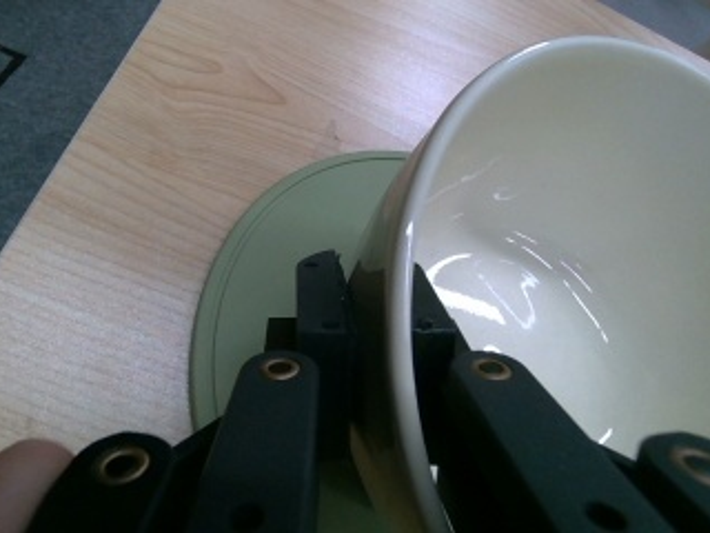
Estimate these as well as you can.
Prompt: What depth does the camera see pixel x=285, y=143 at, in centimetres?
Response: 16 cm.

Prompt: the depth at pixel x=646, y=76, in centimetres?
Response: 14 cm.

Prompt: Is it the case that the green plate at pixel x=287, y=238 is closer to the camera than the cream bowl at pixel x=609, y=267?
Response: Yes.

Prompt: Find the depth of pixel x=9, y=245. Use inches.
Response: 5 in.

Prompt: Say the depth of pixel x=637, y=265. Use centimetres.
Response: 18 cm.

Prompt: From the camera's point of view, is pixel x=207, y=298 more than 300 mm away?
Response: No.

